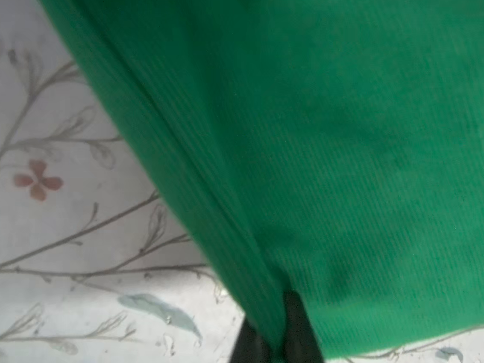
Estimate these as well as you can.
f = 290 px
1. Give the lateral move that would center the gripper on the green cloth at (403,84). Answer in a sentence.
The arm's lateral step to align the jaws with the green cloth at (403,84) is 37 millimeters right.
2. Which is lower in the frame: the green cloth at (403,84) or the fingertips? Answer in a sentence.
The fingertips are lower in the frame.
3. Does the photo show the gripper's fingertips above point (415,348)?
Yes.
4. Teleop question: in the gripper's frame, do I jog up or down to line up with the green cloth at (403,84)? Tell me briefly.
Shift up.
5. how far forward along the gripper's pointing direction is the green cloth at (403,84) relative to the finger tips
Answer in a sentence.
The axial distance from the jaws to the green cloth at (403,84) is 19 millimeters.
